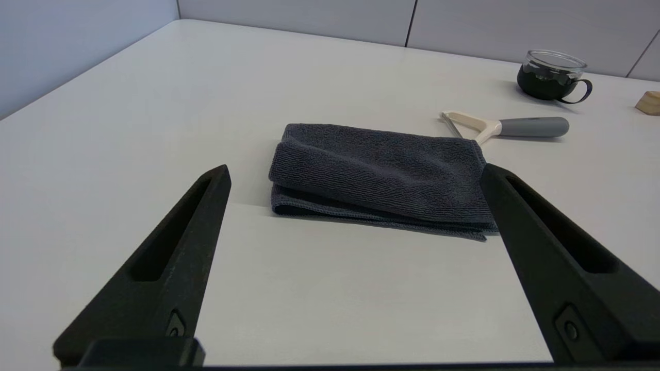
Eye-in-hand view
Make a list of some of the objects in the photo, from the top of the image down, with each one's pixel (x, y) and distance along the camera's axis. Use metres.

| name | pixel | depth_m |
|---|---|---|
| glass cup | [543, 74] | 0.443 |
| gray handled peeler | [546, 127] | 0.366 |
| dark gray towel | [407, 181] | 0.259 |

